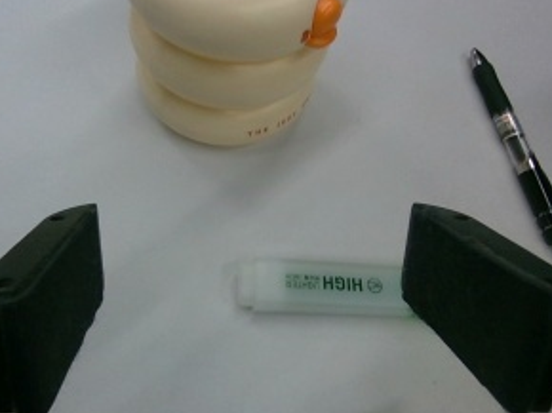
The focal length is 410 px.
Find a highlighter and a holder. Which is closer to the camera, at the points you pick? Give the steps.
Highlighter: pixel (322, 288), depth ≈ 19.2 cm
Holder: pixel (236, 50), depth ≈ 16.8 cm
Depths: 16.8 < 19.2
Closer: holder
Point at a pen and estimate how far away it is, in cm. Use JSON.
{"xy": [520, 157], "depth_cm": 24.0}
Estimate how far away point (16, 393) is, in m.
0.067
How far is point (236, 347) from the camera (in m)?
0.191
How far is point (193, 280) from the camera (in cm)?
20.3
